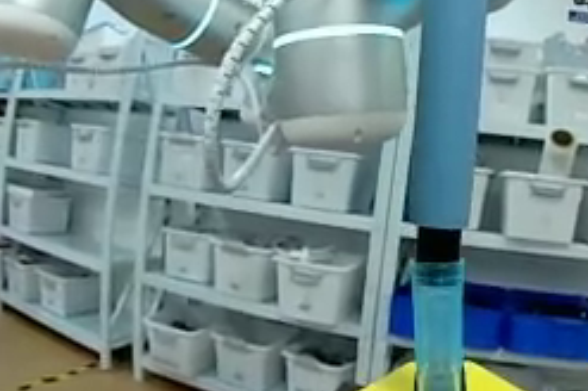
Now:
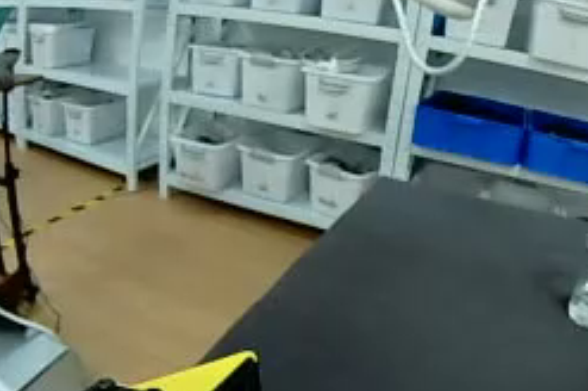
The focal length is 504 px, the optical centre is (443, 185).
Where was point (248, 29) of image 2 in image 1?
[221, 215]
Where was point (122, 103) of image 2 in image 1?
[96, 279]
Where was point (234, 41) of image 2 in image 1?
[207, 226]
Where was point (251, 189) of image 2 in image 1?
[226, 378]
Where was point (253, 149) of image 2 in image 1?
[227, 337]
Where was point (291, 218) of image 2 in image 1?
out of view
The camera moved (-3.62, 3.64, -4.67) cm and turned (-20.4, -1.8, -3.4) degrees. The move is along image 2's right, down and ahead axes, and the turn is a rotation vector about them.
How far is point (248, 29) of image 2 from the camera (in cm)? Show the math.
Same point in image 1: (221, 215)
Lens distortion: too large to triangulate
Estimated depth ≈ 243.0 cm
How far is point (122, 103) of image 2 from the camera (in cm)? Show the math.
Same point in image 1: (96, 279)
Lens distortion: too large to triangulate
Estimated depth ≈ 253.6 cm
